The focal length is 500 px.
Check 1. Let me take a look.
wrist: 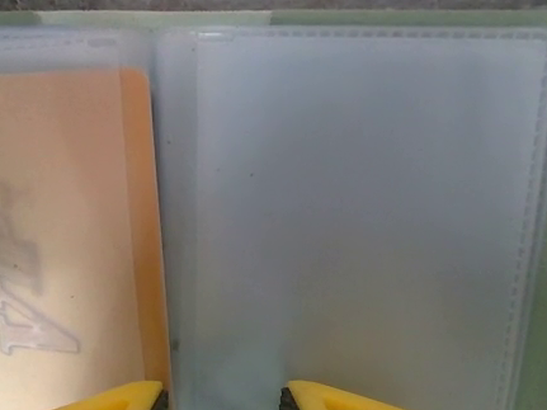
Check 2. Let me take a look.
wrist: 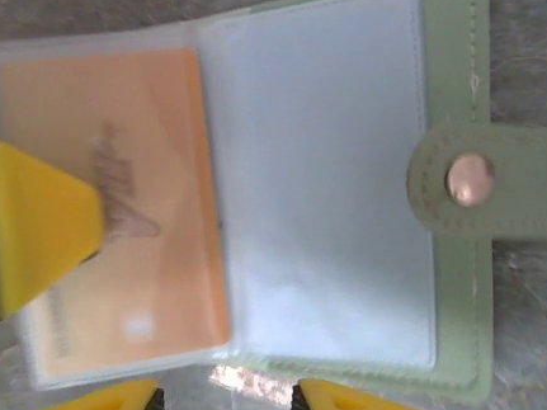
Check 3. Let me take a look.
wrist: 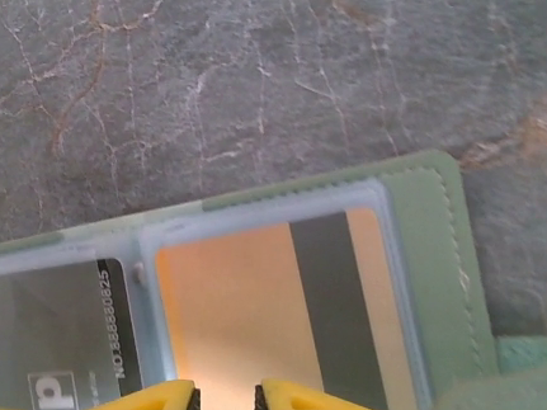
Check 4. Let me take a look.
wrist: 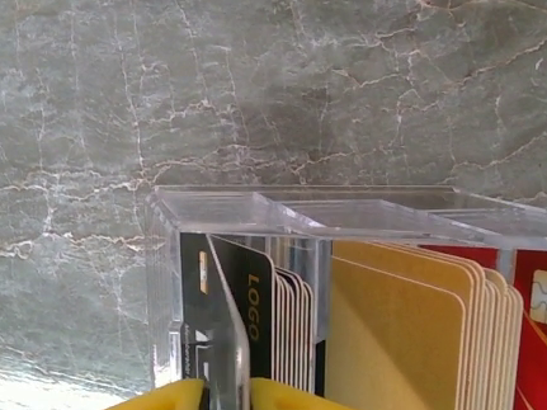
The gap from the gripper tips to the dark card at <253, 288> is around 1 inch.
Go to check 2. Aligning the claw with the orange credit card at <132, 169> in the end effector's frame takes 1 inch to the left and 1 inch up.
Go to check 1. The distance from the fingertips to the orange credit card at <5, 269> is 2 inches.
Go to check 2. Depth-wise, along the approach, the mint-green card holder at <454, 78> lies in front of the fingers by 2 inches.
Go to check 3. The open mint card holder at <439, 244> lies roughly 2 inches from the fingertips.
